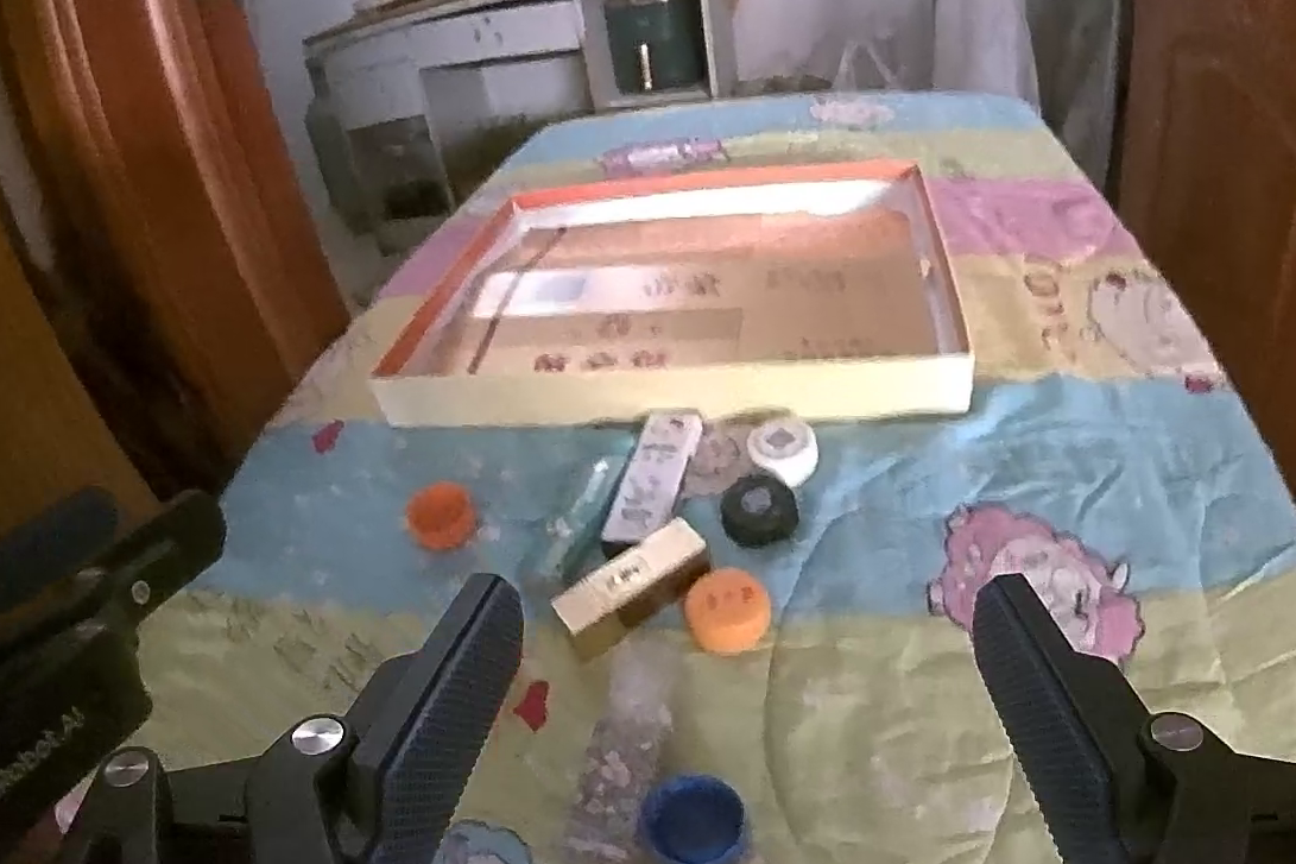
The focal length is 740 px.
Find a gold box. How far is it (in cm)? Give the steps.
Position in the image: (631, 588)
Endpoints: (566, 634), (702, 537)
Apparent size = √((702 − 566)² + (634 − 537)²) = 167 px
True size ≈ 6.0 cm
Depth = focal length × true size ÷ apparent size = 740 × 6.0 ÷ 167 = 26.6 cm
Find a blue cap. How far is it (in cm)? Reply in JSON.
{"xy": [693, 820], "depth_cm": 18.8}
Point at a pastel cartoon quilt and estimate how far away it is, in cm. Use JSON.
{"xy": [1064, 527], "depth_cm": 26.8}
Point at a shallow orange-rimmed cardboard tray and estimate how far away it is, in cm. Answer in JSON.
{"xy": [672, 396], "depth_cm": 33.1}
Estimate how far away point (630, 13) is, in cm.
173.0
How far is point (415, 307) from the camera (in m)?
0.462
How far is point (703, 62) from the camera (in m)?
1.801
